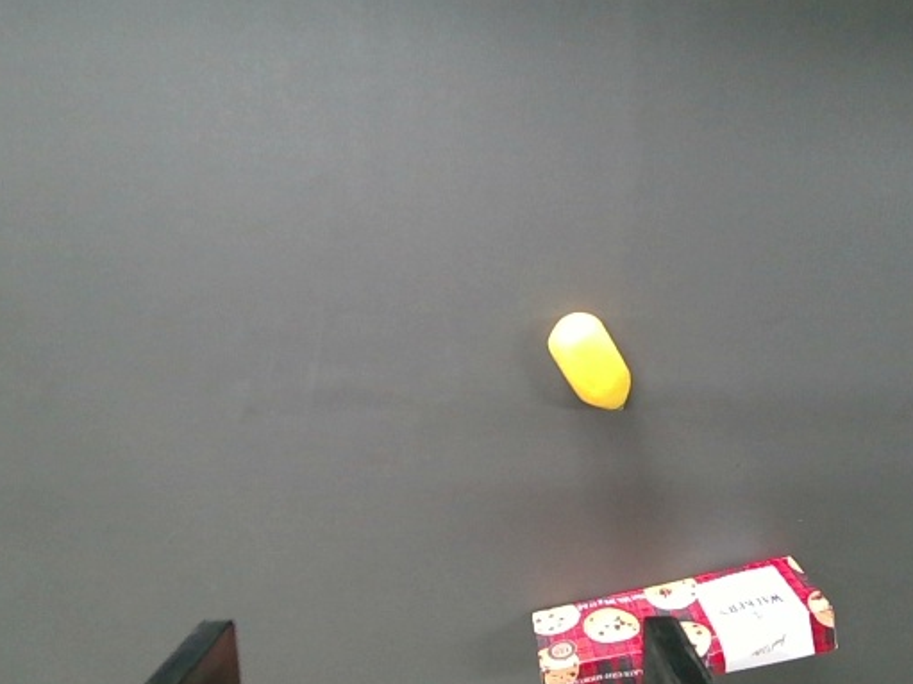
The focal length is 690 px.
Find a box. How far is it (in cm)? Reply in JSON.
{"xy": [749, 617], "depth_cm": 55.5}
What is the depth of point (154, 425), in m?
0.592
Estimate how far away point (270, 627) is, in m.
0.632
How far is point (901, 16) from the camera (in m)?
0.524
